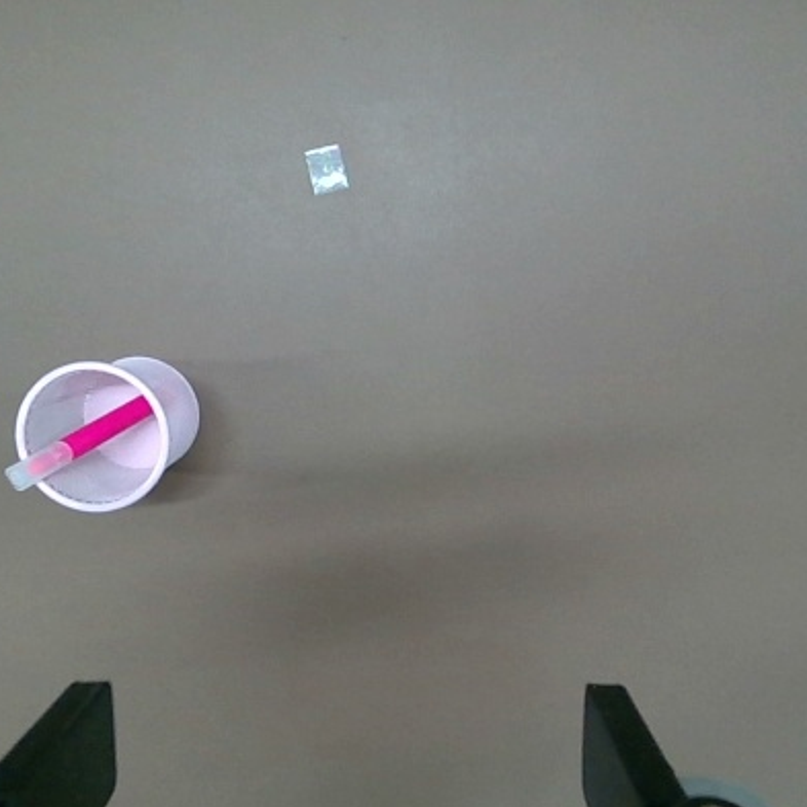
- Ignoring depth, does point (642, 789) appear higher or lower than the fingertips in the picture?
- Lower
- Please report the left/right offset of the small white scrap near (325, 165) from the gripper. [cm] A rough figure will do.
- Left 4 cm
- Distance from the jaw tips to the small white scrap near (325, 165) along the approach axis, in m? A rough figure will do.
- 0.39 m
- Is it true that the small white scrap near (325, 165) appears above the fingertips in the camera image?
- Yes
